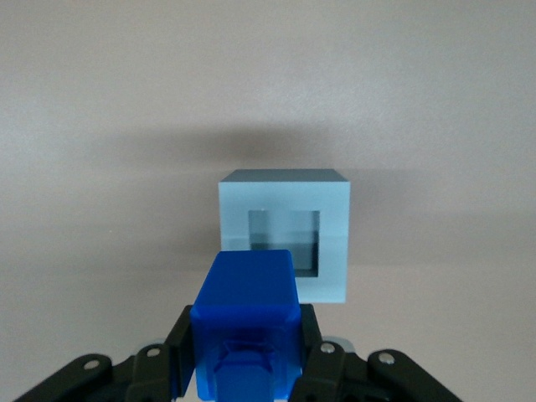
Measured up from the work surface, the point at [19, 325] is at 0.0 centimetres.
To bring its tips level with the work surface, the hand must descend 16.0 centimetres.
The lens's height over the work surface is 30.0 centimetres.
